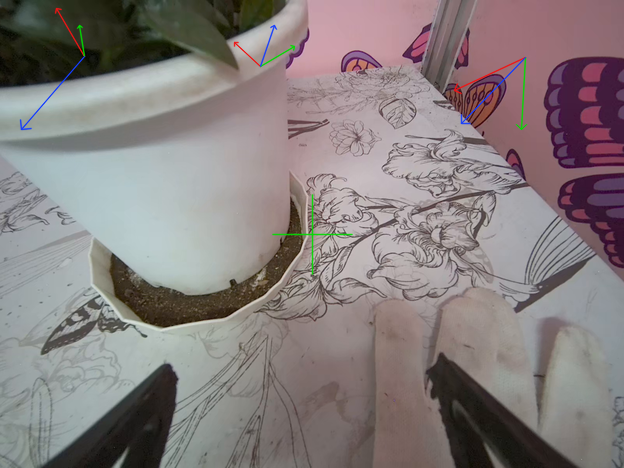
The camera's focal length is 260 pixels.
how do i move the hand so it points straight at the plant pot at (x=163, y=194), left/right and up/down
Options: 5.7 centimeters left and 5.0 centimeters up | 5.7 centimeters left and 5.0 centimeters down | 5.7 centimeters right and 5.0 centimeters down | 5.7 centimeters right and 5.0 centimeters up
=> 5.7 centimeters left and 5.0 centimeters up
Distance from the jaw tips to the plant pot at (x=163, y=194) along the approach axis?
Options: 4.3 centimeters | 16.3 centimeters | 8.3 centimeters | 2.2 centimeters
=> 4.3 centimeters
